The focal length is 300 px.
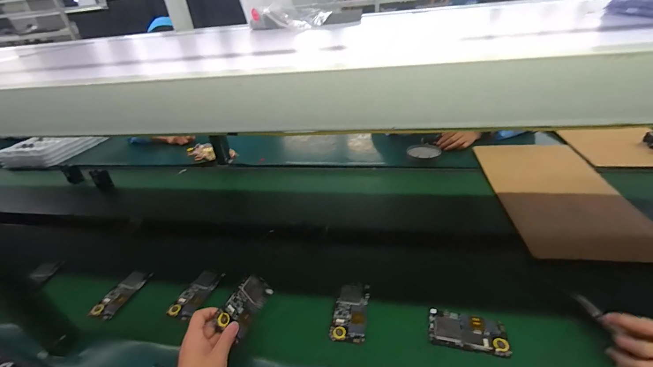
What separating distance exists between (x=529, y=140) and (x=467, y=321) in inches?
34.93

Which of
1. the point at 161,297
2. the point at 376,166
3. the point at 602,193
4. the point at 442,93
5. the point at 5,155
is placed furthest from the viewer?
the point at 5,155

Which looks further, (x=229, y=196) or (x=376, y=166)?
(x=376, y=166)

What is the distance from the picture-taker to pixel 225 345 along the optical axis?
1.530ft

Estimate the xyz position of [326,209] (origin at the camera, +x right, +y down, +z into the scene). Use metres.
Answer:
(-0.001, 0.072, 0.827)

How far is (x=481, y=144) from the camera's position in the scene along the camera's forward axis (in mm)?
1058

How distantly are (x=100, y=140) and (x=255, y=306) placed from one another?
1.35m

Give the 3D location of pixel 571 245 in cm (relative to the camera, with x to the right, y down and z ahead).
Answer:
(55.0, 13.9, 66.4)

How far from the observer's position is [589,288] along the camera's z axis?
0.58 meters

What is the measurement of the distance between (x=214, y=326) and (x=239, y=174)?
639 millimetres

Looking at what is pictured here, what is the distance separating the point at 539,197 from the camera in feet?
2.57

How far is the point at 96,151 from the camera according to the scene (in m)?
1.39

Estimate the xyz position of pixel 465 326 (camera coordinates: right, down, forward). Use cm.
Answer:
(24.3, 25.0, 51.9)

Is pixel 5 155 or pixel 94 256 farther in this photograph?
pixel 5 155

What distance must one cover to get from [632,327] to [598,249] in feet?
0.86

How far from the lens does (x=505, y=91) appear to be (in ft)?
0.68

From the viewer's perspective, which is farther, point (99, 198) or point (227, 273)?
point (99, 198)

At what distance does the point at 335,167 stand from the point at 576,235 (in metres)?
0.67

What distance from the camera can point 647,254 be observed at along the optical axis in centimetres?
61.1

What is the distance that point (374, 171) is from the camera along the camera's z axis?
98.5 centimetres

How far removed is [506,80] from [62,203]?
4.512 ft

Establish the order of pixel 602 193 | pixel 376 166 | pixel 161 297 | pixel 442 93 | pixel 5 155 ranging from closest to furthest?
1. pixel 442 93
2. pixel 161 297
3. pixel 602 193
4. pixel 376 166
5. pixel 5 155

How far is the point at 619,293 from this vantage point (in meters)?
0.55
